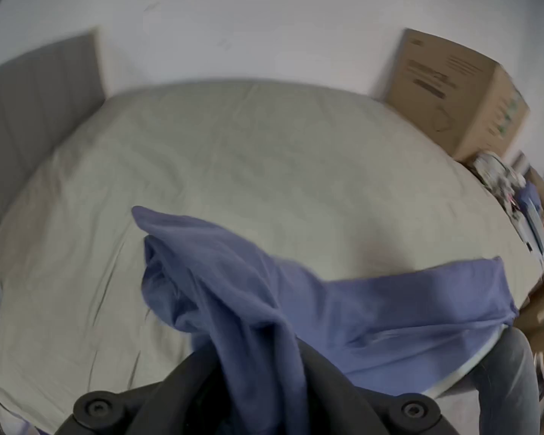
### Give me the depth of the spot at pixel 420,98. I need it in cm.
80.1

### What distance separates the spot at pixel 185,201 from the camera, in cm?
32.5

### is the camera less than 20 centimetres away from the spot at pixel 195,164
No.

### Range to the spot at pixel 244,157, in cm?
42.4

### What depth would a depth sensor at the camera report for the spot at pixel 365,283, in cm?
25.5

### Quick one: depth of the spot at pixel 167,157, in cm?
40.2

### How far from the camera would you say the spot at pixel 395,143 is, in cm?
61.2

